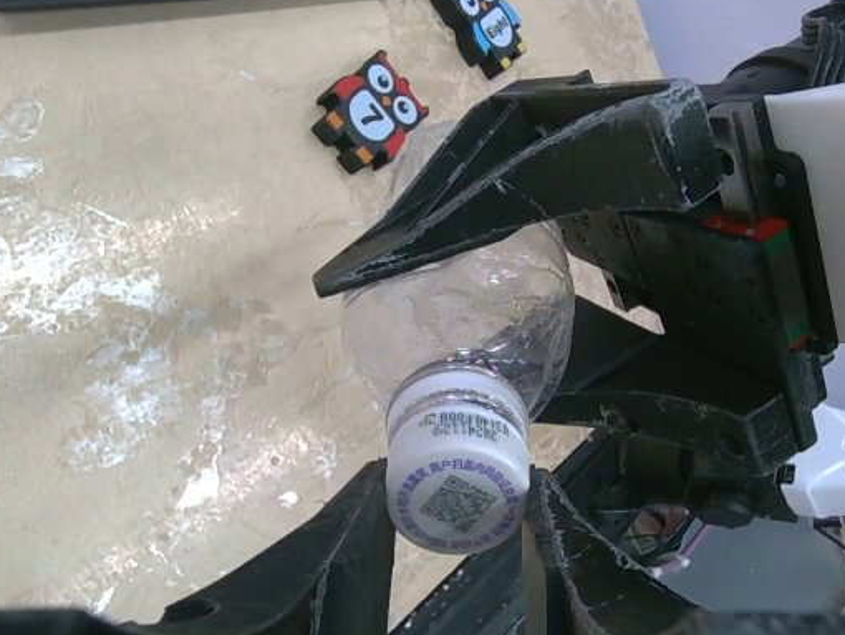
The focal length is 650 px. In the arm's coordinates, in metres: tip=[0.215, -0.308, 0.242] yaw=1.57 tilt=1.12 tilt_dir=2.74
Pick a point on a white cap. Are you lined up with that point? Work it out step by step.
White cap: at (458, 465)
Going straight down, the gripper lands at: (182, 462)
Gap right in the image ≈ -0.015 m (measured parallel to the ground, though from here the point appears right of the landing spot)
Gap up in the image ≈ 0.002 m
Image right, in the arm's axes = (cos(yaw), sin(yaw)) = (cos(1.57), sin(1.57)) = (0.001, 1.000)
Image up, in the arm's axes = (-sin(yaw), cos(yaw)) = (-1.000, 0.001)
Move = gap right × image right + gap up × image up = -0.015 × (0.001, 1.000) + 0.002 × (-1.000, 0.001) = (-0.002, -0.015) m
Goal = tip + move = (0.215, -0.308) + (-0.002, -0.015) = (0.213, -0.323) m
Length of the move = √((-0.002)² + (-0.015)²) = 0.015 m
Lined up (within 0.02 m)? 0.015 < 0.02, so yes
